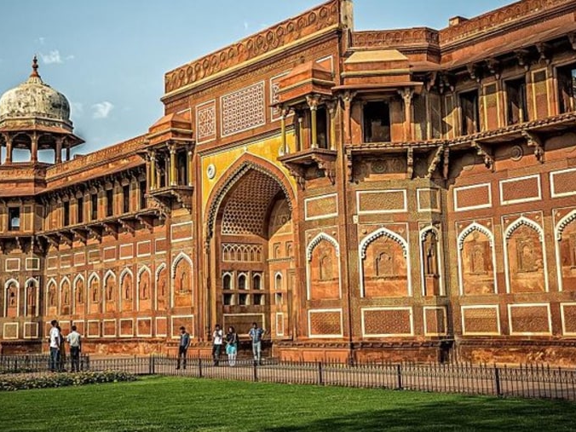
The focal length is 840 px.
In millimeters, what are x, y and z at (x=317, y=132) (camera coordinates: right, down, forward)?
(805, -2290, 23144)

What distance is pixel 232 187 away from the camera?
1065 inches

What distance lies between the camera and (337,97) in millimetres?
22716

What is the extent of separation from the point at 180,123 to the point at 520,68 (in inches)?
468

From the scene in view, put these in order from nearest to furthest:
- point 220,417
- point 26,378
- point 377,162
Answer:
point 220,417 < point 26,378 < point 377,162

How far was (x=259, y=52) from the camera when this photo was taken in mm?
26207

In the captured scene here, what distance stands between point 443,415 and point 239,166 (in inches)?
620

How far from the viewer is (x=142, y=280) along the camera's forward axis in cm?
3303

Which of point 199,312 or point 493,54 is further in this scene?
point 199,312

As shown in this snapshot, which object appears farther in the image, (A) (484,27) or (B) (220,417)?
(A) (484,27)

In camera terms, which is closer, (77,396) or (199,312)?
(77,396)

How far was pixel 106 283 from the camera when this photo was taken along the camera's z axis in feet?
116

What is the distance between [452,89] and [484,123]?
146 centimetres

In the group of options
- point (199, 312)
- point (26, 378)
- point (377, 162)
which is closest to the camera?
point (26, 378)

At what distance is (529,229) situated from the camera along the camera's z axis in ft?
68.3

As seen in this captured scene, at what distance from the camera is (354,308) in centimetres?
2216

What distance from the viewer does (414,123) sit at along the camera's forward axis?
22.3 m

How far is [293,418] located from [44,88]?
33415 mm

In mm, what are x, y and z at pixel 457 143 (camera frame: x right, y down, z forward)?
(4365, -1870, 21849)

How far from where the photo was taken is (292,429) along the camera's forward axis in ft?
35.2

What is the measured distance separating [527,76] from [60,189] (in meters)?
23.4

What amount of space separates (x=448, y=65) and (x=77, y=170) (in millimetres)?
20460

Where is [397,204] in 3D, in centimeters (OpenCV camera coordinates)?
(290, -32, 2238)
